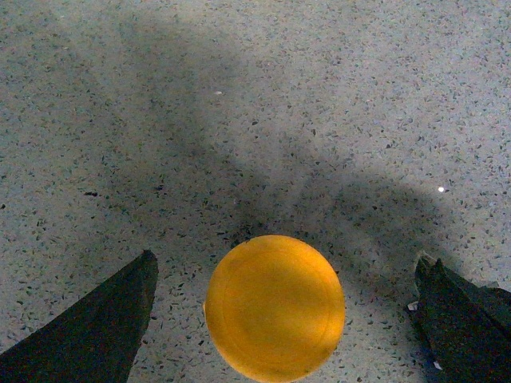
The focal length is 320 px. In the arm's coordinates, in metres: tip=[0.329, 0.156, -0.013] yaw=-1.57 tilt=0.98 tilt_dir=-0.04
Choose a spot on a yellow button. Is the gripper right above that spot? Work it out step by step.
Yellow button: at (275, 306)
Spot straight below the gripper: (283, 263)
Gap right in the image ≈ -0.005 m
Gap up in the image ≈ -0.015 m
Image right, in the arm's axes = (cos(yaw), sin(yaw)) = (cos(-1.57), sin(-1.57)) = (0.001, -1.000)
Image up, in the arm's axes = (-sin(yaw), cos(yaw)) = (1.000, 0.001)
Move = gap right × image right + gap up × image up = -0.005 × (0.001, -1.000) + (-0.015) × (1.000, 0.001) = (-0.015, 0.005) m
New position = tip + move = (0.329, 0.156) + (-0.015, 0.005) = (0.314, 0.161) m
Distance to move = √((-0.015)² + 0.005²) = 0.016 m
Lined up (within 0.02 m)? 0.016 < 0.02, so yes
